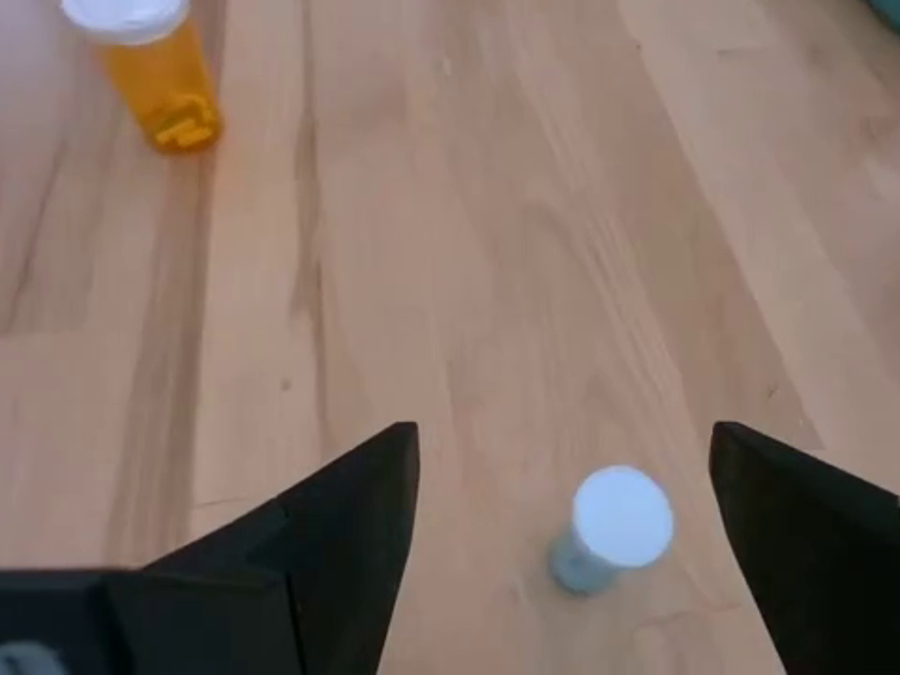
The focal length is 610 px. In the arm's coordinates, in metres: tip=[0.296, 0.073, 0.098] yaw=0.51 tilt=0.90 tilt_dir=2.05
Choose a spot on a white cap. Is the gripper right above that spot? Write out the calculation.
White cap: at (621, 503)
Where the gripper would land: (524, 565)
Offset right in the image ≈ 0.022 m
Offset up in the image ≈ 0.004 m
Image right, in the arm's axes = (cos(yaw), sin(yaw)) = (cos(0.51), sin(0.51)) = (0.873, 0.488)
Image up, in the arm's axes = (-sin(yaw), cos(yaw)) = (-0.488, 0.873)
Move = offset right · image right + offset up · image up = 0.022 · (0.873, 0.488) + 0.004 · (-0.488, 0.873) = (0.017, 0.014) m
Target = tip + move = (0.296, 0.073) + (0.017, 0.014) = (0.313, 0.087) m
Distance to move = √(0.017² + 0.014²) = 0.022 m
Lined up (within 0.02 m)? 0.022 ≥ 0.02, so no
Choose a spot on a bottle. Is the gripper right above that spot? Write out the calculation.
Bottle: at (141, 30)
Where the gripper would land: (524, 565)
Offset right in the image ≈ -0.153 m
Offset up in the image ≈ 0.185 m
Image right, in the arm's axes = (cos(yaw), sin(yaw)) = (cos(0.51), sin(0.51)) = (0.873, 0.488)
Image up, in the arm's axes = (-sin(yaw), cos(yaw)) = (-0.488, 0.873)
Move = offset right · image right + offset up · image up = -0.153 · (0.873, 0.488) + 0.185 · (-0.488, 0.873) = (-0.224, 0.087) m
Target = tip + move = (0.296, 0.073) + (-0.224, 0.087) = (0.072, 0.160) m
Distance to move = √((-0.224)² + 0.087²) = 0.240 m
Lined up (within 0.02 m)? 0.240 ≥ 0.02, so no
